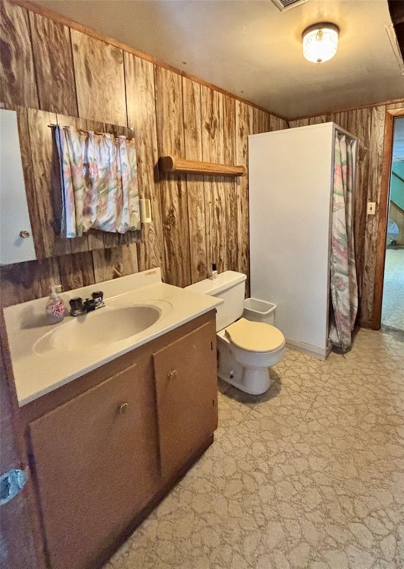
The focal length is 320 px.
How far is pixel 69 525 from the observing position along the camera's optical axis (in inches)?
42.7

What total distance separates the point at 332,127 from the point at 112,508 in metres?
2.62

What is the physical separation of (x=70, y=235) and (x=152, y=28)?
105cm

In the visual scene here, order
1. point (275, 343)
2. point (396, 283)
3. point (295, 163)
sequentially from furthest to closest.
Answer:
point (396, 283) > point (295, 163) > point (275, 343)

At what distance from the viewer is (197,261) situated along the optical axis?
238 centimetres

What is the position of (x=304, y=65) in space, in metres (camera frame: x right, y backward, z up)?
(0.63, -1.96, 1.34)

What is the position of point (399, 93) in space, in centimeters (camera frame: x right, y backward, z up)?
(160, -258, 154)

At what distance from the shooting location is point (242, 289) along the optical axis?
2.52 m

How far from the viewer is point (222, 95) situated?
94.0 inches

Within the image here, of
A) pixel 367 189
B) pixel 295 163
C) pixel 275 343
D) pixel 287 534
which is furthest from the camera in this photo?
pixel 367 189

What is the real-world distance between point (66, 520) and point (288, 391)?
165cm

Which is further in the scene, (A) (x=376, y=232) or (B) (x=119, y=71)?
(A) (x=376, y=232)

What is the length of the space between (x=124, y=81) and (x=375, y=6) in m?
1.22

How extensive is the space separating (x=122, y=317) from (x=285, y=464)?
1172mm

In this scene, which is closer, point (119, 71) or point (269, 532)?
point (269, 532)

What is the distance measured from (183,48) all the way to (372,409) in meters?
2.44

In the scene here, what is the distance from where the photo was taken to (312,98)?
8.64 feet

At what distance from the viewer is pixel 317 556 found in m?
1.27

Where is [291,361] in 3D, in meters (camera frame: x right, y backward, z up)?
(0.76, -2.70, -0.65)

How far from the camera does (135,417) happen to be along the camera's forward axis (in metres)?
1.29

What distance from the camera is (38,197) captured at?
1388 mm

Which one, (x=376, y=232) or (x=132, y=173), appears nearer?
(x=132, y=173)

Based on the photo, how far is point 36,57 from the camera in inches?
53.5
